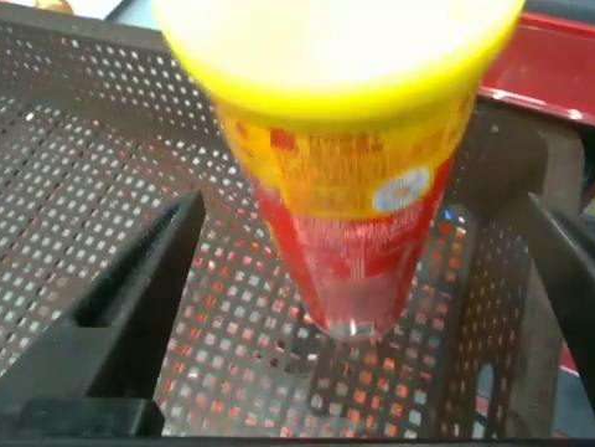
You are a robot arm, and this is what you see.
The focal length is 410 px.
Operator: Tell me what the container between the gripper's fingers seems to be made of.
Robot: It seems to be made of plastic.
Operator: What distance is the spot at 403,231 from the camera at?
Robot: ~107 millimeters.
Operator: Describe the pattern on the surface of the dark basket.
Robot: It is covered in rows of small holes.
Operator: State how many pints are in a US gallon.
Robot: Eight pints
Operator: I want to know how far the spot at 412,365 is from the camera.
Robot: ~243 millimeters.
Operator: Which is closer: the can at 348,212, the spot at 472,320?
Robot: The can at 348,212.
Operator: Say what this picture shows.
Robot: A close-up view from a gripper shows a red and yellow container with a bright yellow top between two dark fingers, above a brown basket full of small holes.
